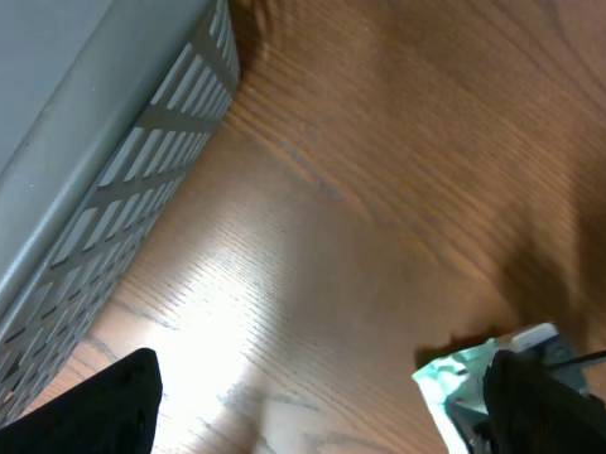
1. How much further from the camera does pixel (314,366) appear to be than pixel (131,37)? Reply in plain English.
The extra depth of pixel (314,366) over pixel (131,37) is 28.5 cm.
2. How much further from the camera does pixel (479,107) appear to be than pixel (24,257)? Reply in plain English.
The extra depth of pixel (479,107) over pixel (24,257) is 24.1 cm.
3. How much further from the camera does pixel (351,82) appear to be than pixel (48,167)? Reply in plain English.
The extra depth of pixel (351,82) over pixel (48,167) is 24.5 cm.
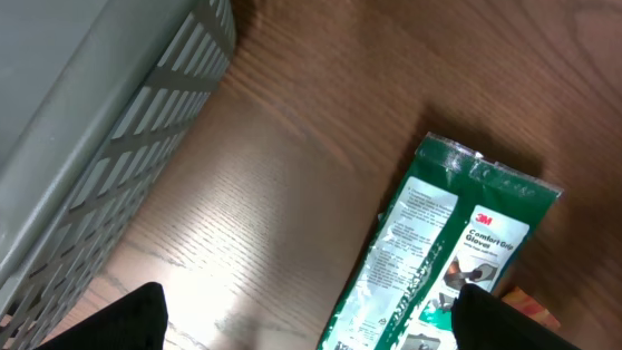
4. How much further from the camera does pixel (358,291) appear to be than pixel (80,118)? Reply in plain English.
The extra depth of pixel (358,291) over pixel (80,118) is 23.3 cm.
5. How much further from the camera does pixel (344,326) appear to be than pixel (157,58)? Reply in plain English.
The extra depth of pixel (344,326) over pixel (157,58) is 23.3 cm.
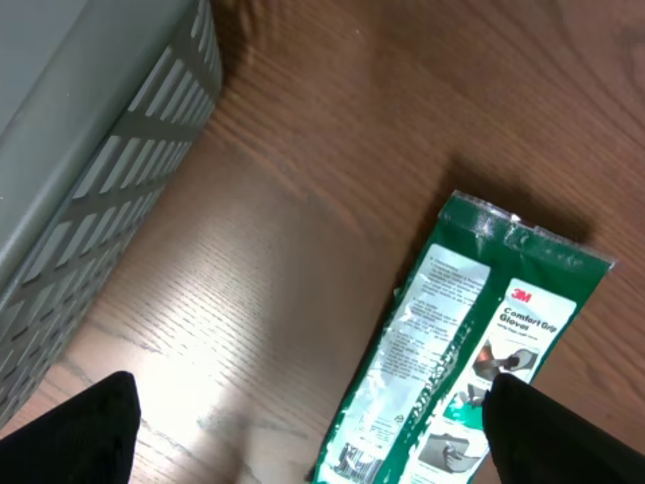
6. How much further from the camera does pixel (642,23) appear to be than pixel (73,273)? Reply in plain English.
The extra depth of pixel (642,23) over pixel (73,273) is 13.2 cm.
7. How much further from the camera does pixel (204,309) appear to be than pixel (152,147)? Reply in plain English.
The extra depth of pixel (204,309) over pixel (152,147) is 15.6 cm.
